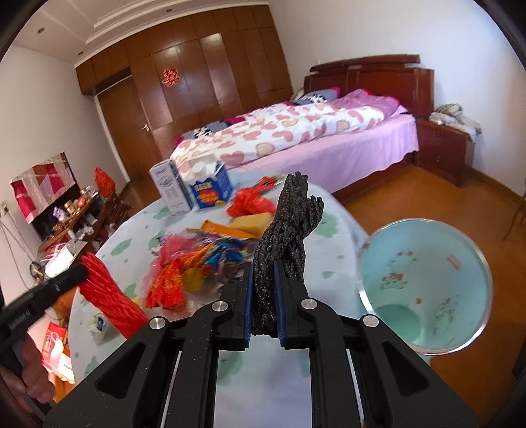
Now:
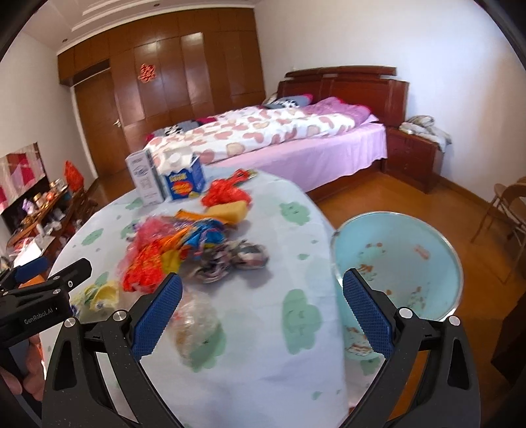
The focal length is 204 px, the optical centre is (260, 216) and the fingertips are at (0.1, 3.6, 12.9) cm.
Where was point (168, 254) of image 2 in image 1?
[190, 271]
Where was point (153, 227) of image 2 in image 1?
[175, 244]
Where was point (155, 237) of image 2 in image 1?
[177, 255]
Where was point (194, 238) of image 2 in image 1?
[214, 258]
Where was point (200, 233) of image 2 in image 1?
[220, 253]
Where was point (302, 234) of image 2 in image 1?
[329, 249]
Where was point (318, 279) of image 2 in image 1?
[342, 299]
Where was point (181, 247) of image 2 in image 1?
[202, 265]
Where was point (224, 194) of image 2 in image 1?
[249, 204]
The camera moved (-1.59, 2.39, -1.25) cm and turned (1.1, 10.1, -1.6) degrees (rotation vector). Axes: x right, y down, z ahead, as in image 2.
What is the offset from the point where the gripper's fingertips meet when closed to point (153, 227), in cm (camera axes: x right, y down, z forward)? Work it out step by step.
Same point in image 1: (175, 244)
Lens distortion: too large to triangulate
Depth by eye: about 23.5 cm
Right of the camera: about -13.7 cm
Down from the camera: about 1.4 cm
Offset = (right, down, depth) - fingertips = (-13.7, 1.4, 23.5) - (0.1, 3.6, 12.9) = (-13.8, -2.2, 10.6) cm
Would closing now pinch that exact spot? no
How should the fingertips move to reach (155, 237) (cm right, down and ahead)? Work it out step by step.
Same point in image 1: (177, 255)
Lens distortion: too large to triangulate
Depth by eye: about 22.8 cm
Right of the camera: about -13.0 cm
Down from the camera: about 2.7 cm
Offset = (right, down, depth) - fingertips = (-13.0, 2.7, 22.8) - (0.1, 3.6, 12.9) = (-13.1, -0.9, 9.9) cm
Would closing now pinch that exact spot? no
